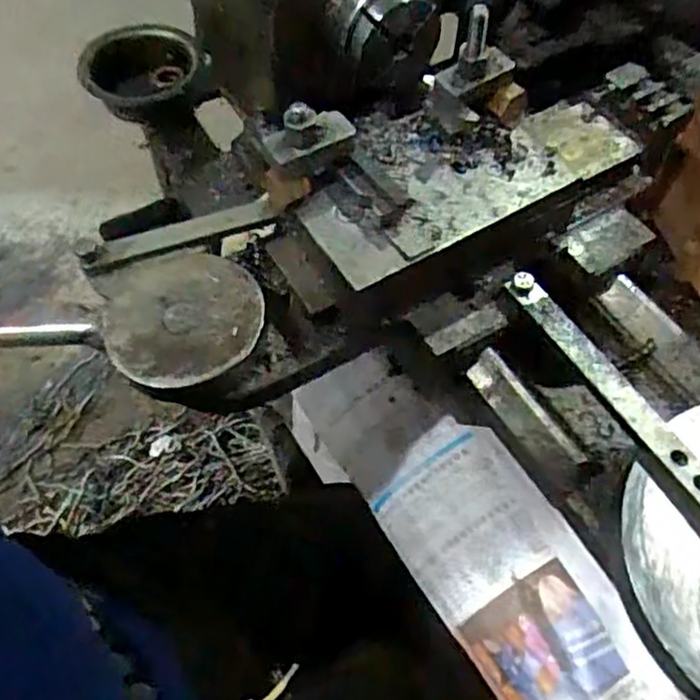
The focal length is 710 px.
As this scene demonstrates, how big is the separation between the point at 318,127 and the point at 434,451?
10.22 inches

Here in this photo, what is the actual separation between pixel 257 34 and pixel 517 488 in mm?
412

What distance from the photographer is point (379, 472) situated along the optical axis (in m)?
0.57

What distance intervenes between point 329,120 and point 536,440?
9.44 inches

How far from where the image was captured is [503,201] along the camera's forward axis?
452 mm

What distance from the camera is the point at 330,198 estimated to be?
0.45 metres

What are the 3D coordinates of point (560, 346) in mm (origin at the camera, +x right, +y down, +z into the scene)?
(135, -2, 451)

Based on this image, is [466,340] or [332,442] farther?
[332,442]

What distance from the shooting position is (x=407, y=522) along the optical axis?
54.0 cm

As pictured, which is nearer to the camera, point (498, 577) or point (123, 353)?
point (123, 353)

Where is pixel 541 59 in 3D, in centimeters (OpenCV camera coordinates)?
(20.5, -31.2, 74.7)

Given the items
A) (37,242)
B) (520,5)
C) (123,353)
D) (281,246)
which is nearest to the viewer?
(123,353)

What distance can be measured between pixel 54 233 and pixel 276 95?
117.4 centimetres

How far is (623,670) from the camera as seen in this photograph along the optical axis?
18.27 inches

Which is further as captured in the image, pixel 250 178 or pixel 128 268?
pixel 250 178

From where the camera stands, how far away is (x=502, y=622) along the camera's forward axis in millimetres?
490

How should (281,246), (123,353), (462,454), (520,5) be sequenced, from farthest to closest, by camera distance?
(520,5) > (462,454) > (281,246) > (123,353)

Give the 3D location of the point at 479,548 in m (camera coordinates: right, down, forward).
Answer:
(0.093, 0.142, 0.510)

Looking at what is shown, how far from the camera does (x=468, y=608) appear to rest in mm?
507

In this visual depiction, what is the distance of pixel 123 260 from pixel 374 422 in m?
0.24

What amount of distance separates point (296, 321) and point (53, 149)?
1.27 meters

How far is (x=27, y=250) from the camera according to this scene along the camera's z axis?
5.295ft

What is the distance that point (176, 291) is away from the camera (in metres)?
0.45
